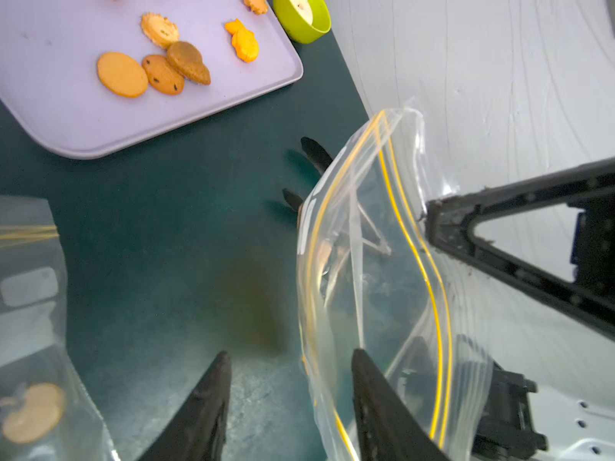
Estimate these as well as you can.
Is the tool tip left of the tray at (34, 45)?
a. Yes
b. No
b
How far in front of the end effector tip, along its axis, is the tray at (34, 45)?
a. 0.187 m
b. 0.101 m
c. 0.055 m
a
